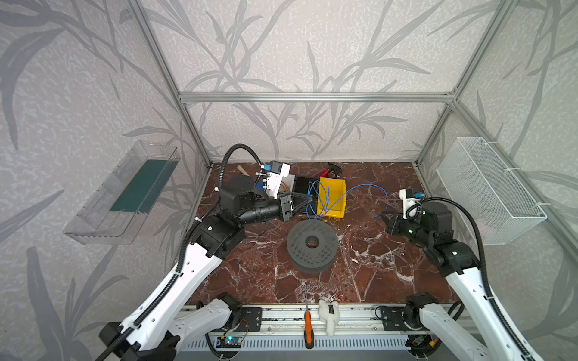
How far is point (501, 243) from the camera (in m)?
0.72
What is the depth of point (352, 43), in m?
0.83
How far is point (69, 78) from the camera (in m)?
0.54
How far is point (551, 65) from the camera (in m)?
0.62
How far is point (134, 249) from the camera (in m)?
0.75
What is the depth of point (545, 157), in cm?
62.8
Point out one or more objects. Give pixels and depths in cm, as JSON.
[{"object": "aluminium frame profile", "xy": [184, 98], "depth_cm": 95.7}, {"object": "white plastic part", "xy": [329, 312], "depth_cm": 73.6}, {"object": "orange handled screwdriver", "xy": [309, 334], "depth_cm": 69.8}, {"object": "green circuit board", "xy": [225, 342], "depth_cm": 72.1}]
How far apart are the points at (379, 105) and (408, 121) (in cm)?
19.0
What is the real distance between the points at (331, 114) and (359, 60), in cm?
25.8
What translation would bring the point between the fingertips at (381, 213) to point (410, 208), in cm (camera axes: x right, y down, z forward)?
4.1, -3.0, -11.6
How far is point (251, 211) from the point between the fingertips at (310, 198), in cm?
16.4
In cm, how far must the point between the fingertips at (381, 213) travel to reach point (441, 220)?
23.2
